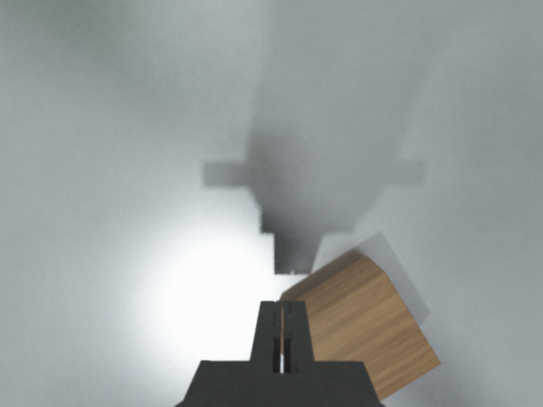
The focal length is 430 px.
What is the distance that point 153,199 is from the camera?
0.207 m

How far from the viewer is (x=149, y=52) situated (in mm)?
200

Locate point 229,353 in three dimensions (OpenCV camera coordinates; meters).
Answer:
(-0.021, 0.075, 0.215)

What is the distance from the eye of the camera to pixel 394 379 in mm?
182

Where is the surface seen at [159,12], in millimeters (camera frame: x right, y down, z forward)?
(-51, -88, 198)

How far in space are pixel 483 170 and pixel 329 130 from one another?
0.080 metres

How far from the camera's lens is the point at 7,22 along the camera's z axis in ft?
0.648

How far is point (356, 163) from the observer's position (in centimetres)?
20.7

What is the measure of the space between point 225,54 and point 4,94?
103 millimetres

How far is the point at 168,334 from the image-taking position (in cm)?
21.3

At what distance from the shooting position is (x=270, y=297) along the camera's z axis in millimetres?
213

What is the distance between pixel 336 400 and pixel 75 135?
7.28 inches

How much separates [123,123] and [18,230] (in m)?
0.072

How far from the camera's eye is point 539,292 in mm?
215
